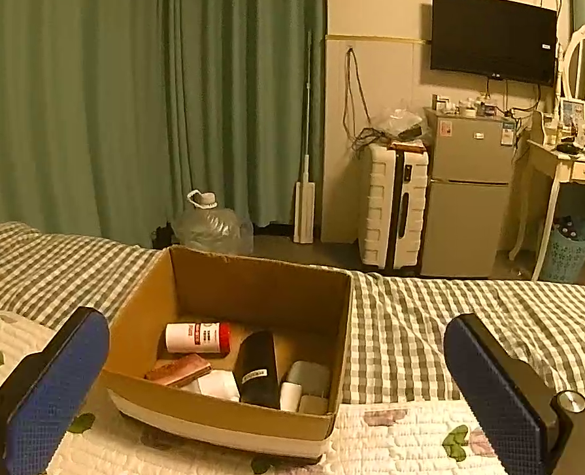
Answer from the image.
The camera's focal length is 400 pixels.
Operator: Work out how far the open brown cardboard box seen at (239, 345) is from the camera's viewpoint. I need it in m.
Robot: Roughly 0.48 metres.
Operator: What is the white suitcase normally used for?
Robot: It is used for carrying clothes and belongings when travelling.
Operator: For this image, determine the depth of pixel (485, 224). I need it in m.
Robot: It's roughly 1.80 metres from the lens.
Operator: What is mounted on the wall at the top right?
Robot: It is a flat-screen television.
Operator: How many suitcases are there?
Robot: One suitcase.
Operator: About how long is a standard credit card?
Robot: A standard credit card is about 8.6 centimetres long.
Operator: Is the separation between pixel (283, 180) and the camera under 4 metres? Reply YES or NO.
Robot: YES
